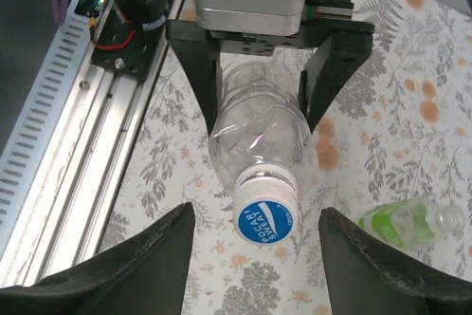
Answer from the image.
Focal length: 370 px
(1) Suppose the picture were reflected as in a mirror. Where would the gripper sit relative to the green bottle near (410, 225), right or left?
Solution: Right.
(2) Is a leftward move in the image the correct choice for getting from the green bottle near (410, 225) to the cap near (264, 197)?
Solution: Yes.
